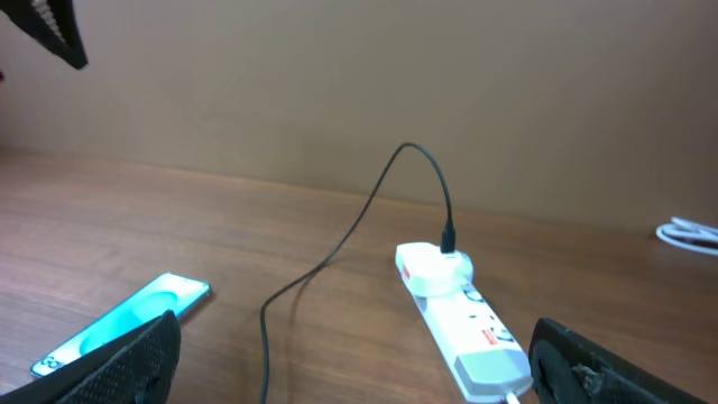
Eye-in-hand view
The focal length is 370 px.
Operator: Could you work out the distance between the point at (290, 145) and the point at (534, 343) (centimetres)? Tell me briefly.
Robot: About 61.6 cm apart.
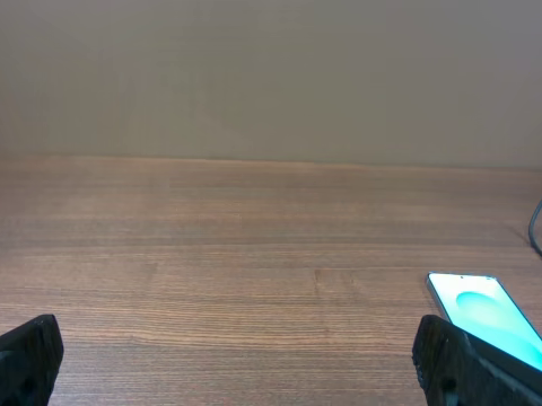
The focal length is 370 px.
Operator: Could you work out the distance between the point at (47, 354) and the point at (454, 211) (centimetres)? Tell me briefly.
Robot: About 53.7 cm apart.
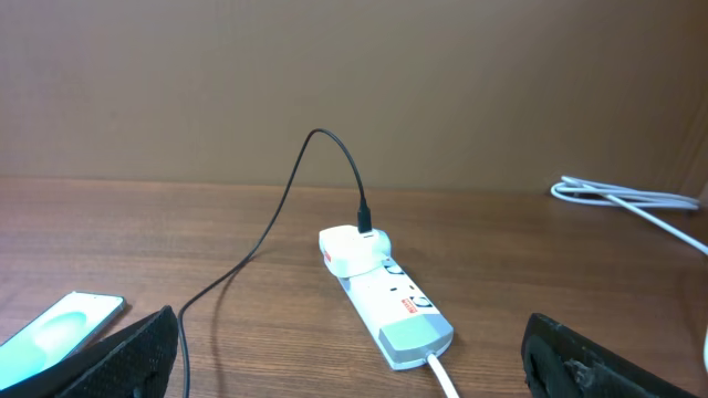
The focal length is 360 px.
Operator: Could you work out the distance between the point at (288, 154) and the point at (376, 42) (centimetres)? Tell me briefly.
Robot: About 23.6 cm apart.
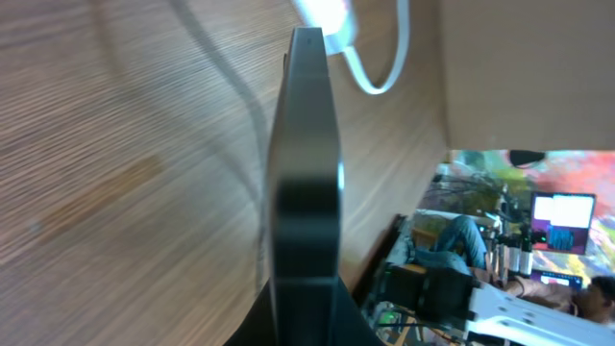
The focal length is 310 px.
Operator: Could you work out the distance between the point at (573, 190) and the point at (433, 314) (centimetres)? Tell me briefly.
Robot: About 227.4 cm apart.
